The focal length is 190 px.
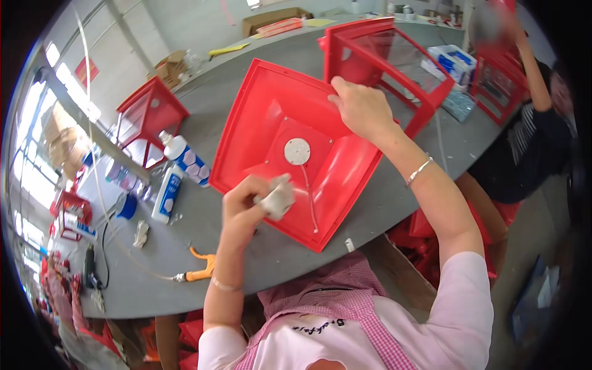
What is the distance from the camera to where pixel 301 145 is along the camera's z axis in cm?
38.9

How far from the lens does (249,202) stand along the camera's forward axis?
296 mm

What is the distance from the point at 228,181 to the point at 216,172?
0.044 metres

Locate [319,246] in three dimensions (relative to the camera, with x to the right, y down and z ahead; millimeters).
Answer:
(50, 125, 370)

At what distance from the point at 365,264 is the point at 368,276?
0.133 ft

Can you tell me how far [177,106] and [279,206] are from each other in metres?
0.792

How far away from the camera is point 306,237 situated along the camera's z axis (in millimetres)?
380

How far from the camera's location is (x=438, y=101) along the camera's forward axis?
27.7 cm

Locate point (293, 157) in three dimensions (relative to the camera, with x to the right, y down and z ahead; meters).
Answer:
(-0.003, -0.059, 0.399)

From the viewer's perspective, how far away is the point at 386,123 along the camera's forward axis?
23.7 cm

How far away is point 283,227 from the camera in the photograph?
0.379 metres

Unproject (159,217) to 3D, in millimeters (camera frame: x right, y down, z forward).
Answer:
(-415, 101, 466)

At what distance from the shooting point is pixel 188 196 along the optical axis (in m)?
0.522

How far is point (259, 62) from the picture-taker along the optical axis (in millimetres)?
310

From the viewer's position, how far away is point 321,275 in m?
0.552
